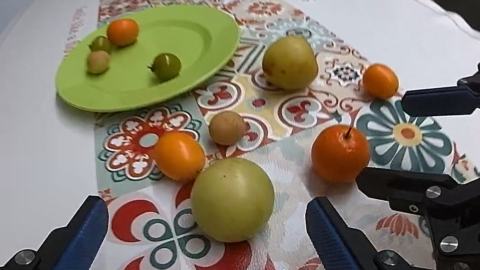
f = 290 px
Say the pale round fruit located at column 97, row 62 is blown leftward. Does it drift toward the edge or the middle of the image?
the edge
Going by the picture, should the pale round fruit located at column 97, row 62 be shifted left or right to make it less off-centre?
right
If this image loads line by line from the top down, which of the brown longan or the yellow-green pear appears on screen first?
the yellow-green pear
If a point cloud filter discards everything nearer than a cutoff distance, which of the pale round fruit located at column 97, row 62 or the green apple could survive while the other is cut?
the pale round fruit
